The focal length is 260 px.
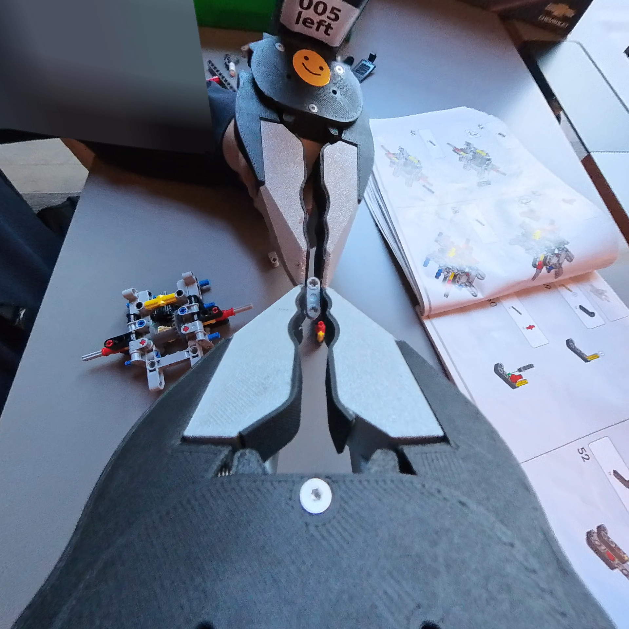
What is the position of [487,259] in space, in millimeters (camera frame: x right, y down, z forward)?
(161, -51, 245)

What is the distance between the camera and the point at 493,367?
0.222m

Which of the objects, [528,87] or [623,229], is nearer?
[623,229]

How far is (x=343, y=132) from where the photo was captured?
17.3 cm

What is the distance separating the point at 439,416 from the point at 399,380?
1.4 centimetres

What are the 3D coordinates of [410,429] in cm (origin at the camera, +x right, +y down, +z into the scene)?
(2.4, 2.9, 6.6)

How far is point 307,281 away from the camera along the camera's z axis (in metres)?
0.151

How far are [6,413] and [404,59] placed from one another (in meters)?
0.616

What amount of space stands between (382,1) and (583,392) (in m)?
0.659

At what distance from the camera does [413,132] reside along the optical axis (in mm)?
332

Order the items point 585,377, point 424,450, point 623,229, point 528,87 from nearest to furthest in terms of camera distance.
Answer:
1. point 424,450
2. point 585,377
3. point 623,229
4. point 528,87

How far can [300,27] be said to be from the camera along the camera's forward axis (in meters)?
0.159

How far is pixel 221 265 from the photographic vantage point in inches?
10.01

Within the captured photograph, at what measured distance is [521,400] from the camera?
0.700ft

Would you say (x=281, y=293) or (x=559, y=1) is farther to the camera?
(x=559, y=1)

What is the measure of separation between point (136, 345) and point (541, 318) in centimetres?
34.3

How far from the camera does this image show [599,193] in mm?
322

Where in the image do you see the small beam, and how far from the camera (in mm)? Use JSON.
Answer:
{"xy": [312, 299], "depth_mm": 146}
